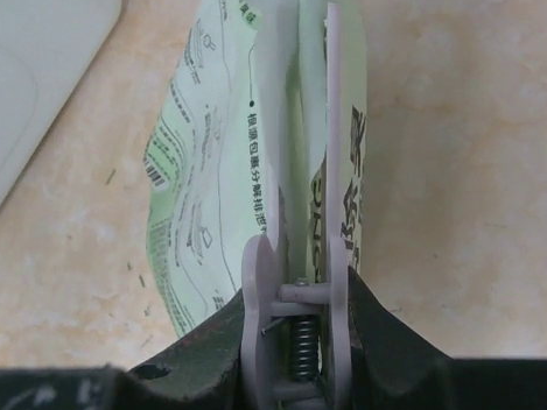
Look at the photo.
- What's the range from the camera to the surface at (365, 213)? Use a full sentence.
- Along the camera's viewing axis, the surface at (365, 213) is 322mm out.
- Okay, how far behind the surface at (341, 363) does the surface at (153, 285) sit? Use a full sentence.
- The distance from the camera to the surface at (153, 285) exceeds that to the surface at (341, 363) by 311mm.
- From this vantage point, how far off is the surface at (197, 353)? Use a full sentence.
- The surface at (197, 353) sits 84mm from the camera.
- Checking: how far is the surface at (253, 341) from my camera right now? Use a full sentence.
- The camera depth at the surface at (253, 341) is 90mm.
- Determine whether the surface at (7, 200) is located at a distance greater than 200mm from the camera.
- Yes
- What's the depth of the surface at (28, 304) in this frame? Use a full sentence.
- The camera is separated from the surface at (28, 304) by 457mm.
